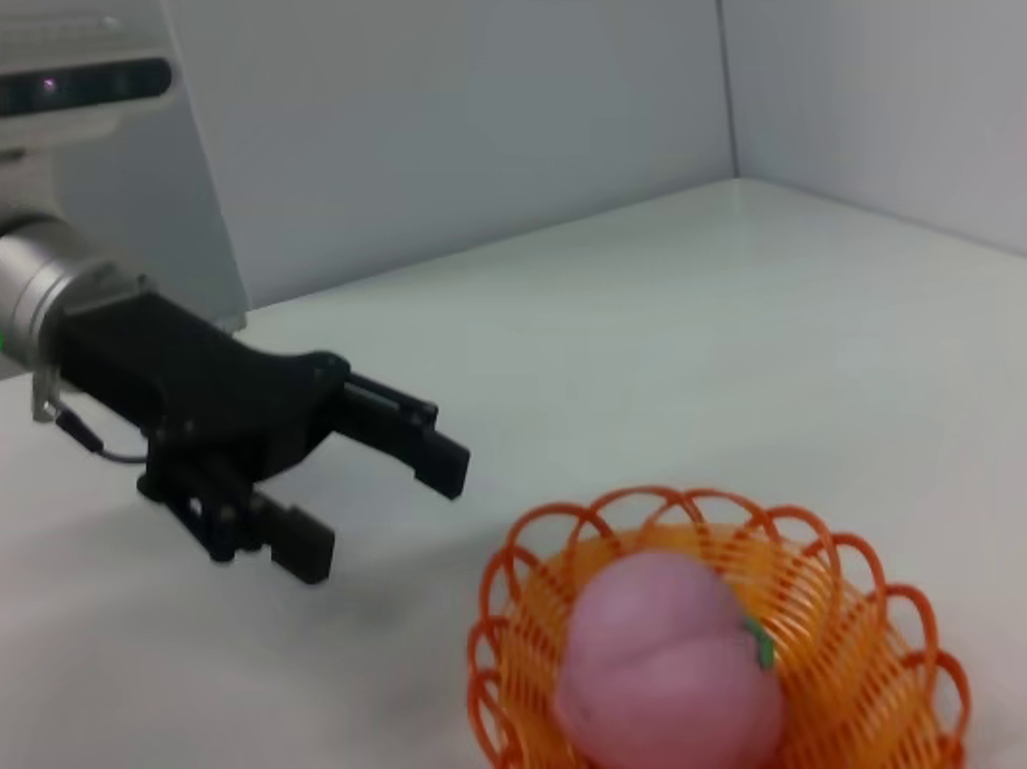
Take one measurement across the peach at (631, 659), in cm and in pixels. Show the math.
Real span ≈ 5.1 cm
Edge pixels: (562, 659), (758, 659)
Span in the image = 758 − 562 = 196 px
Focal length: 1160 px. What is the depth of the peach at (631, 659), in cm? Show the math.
Distance = focal length × real span ÷ span in the image = 1160 × 5.1 ÷ 196 = 30.2 cm
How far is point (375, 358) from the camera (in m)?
0.70
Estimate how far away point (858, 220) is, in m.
0.79
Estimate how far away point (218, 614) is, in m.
0.46
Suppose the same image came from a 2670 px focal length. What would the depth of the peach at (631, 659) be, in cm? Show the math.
Distance = focal length × real span ÷ span in the image = 2670 × 5.1 ÷ 196 = 69.5 cm
